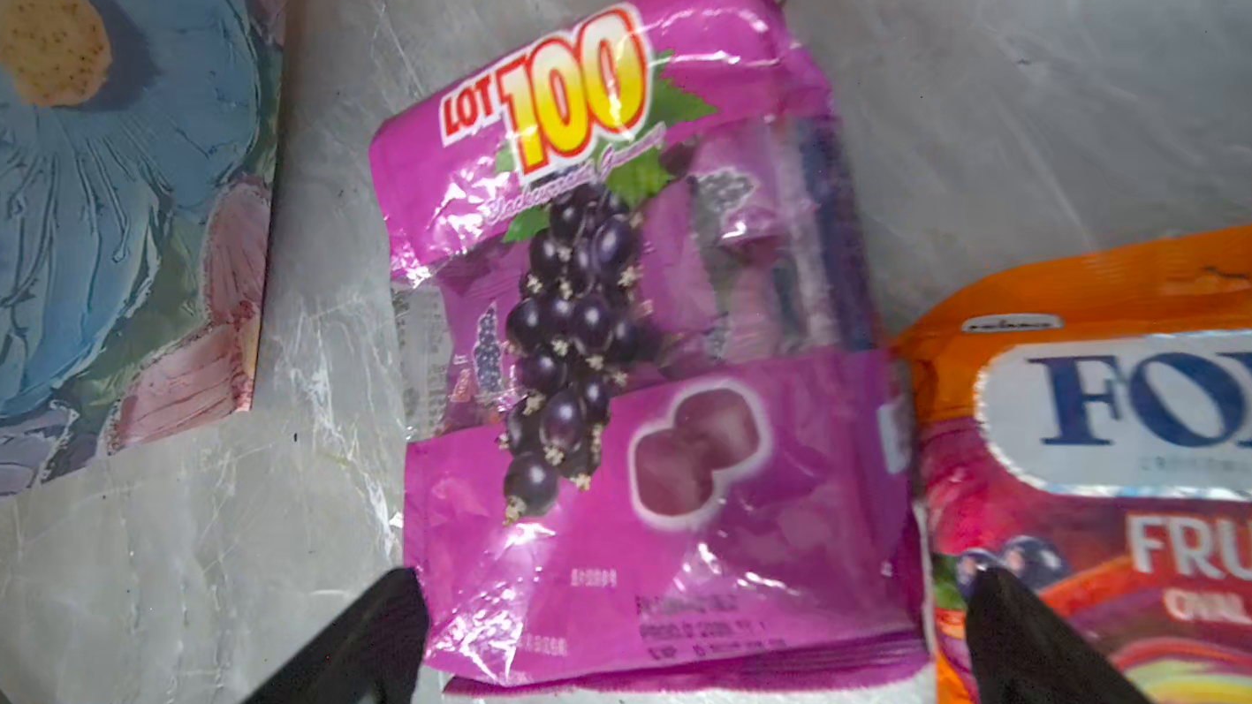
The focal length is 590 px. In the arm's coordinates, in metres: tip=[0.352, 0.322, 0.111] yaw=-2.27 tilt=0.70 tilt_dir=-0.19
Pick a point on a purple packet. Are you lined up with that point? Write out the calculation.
Purple packet: at (657, 524)
Where the gripper would land if lowered straight down: (752, 547)
Gap right in the picture ~ -0.023 m
Gap up in the picture ~ 0.001 m
Picture right, in the arm's axes = (cos(yaw), sin(yaw)) = (cos(-2.27), sin(-2.27)) = (-0.644, -0.765)
Picture up, in the arm's axes = (-sin(yaw), cos(yaw)) = (0.765, -0.644)
Move = gap right * picture right + gap up * picture up = -0.023 * (-0.644, -0.765) + 0.001 * (0.765, -0.644) = (0.016, 0.017) m
Goal = tip + move = (0.352, 0.322) + (0.016, 0.017) = (0.368, 0.339) m
Length of the move = sqrt(0.016**2 + 0.017**2) = 0.023 m
Lined up (within 0.02 m)? 0.023 >= 0.02, so no
